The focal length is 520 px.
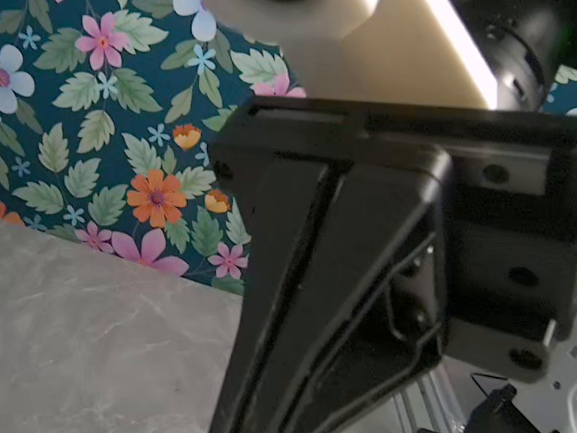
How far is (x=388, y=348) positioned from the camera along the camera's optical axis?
15.5cm

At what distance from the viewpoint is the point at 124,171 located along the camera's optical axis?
0.715 m

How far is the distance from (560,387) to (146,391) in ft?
1.205

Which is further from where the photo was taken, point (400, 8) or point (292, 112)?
point (292, 112)

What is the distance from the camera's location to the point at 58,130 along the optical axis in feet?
2.240

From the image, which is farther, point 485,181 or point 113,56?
point 113,56

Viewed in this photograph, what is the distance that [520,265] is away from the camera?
14.6 cm

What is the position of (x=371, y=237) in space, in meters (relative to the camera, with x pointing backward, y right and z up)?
(-0.126, 0.018, -0.005)

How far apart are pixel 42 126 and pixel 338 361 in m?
0.658

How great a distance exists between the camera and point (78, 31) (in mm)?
630

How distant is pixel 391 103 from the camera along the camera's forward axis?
14.9 cm

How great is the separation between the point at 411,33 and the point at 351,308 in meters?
0.059

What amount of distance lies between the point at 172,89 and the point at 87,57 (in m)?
0.119

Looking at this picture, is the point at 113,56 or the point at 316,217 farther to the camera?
the point at 113,56

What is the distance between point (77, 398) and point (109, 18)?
430 millimetres

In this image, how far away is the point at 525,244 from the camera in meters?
0.142

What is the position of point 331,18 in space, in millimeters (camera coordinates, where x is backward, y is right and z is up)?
(-101, 7, 35)

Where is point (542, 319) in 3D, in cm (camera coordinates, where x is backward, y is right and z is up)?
(-15.2, 6.4, -2.5)

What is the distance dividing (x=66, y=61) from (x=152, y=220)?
0.243 m

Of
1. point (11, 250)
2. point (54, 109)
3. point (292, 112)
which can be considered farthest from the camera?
point (54, 109)

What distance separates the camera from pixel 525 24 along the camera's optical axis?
185 millimetres

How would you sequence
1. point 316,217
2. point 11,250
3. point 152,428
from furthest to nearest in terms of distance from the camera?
point 11,250
point 152,428
point 316,217

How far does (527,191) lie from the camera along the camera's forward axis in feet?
0.442
